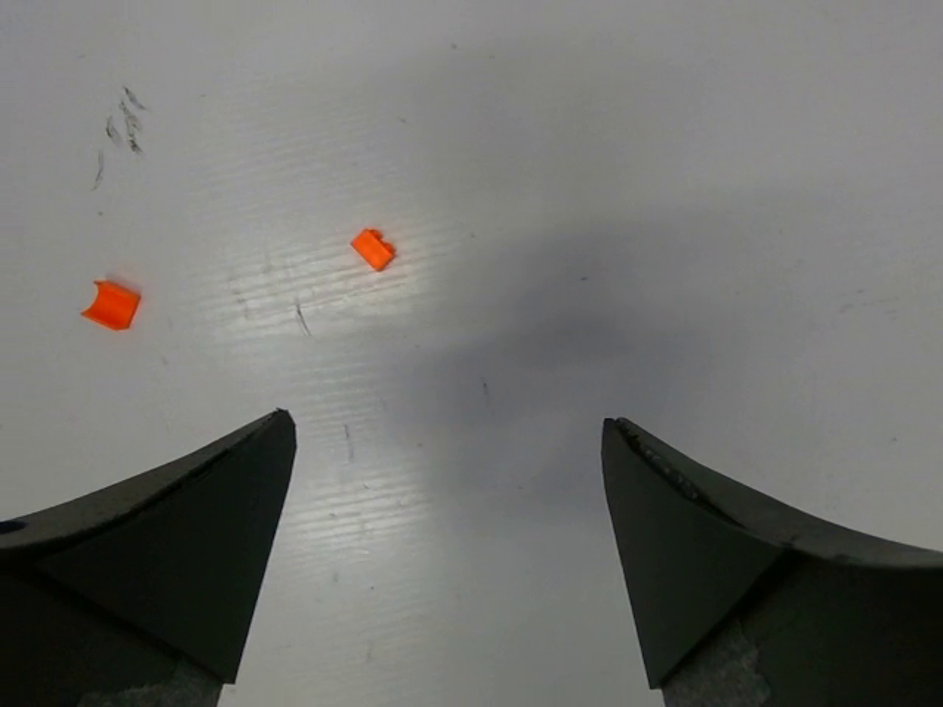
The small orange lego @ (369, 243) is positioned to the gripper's left.
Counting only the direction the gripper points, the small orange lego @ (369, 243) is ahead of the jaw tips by 0.106 m.
